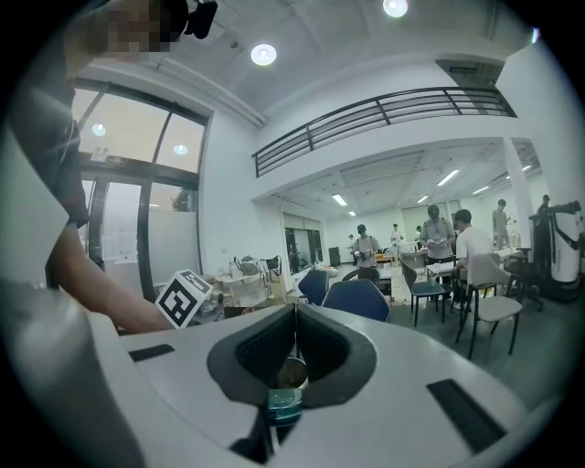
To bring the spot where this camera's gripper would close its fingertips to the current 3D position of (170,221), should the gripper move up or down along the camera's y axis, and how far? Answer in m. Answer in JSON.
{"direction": "up", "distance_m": 0.315}

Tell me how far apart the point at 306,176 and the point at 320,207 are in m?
3.222

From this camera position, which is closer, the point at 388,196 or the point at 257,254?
the point at 257,254

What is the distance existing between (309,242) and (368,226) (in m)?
3.262

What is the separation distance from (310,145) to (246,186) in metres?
1.869

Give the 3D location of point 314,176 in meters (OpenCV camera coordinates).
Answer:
(0.433, -1.219, 2.738)

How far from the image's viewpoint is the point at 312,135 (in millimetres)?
2748

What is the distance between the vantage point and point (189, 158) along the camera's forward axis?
8.200 feet

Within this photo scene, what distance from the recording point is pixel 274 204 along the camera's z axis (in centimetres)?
434.0

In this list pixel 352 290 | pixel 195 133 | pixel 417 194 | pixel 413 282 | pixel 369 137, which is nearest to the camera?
pixel 352 290

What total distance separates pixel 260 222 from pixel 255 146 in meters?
2.406

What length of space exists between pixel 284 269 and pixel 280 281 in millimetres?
1176

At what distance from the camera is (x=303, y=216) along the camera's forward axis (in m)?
5.863

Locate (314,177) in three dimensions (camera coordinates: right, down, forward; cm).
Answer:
(44.0, -121.9, 278.5)

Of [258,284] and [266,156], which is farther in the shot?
[266,156]

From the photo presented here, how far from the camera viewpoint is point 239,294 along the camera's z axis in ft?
8.492

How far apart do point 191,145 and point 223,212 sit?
1914 millimetres

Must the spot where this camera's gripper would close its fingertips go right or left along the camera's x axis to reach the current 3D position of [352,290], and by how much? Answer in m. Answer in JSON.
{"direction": "right", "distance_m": 0.430}

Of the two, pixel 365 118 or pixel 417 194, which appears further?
pixel 417 194

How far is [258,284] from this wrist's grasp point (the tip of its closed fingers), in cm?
324.9

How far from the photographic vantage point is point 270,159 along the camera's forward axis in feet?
11.095

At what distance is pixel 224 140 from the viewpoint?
287.9cm

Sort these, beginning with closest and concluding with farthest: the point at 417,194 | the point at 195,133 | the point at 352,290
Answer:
the point at 352,290 → the point at 195,133 → the point at 417,194

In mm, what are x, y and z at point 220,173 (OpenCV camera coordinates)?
(-1669, -1413, 2777)

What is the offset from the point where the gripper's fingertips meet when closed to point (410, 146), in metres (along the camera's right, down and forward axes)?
(1.967, -1.543, 1.562)

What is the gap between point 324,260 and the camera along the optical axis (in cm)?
711.8

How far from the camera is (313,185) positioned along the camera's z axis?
3.651m
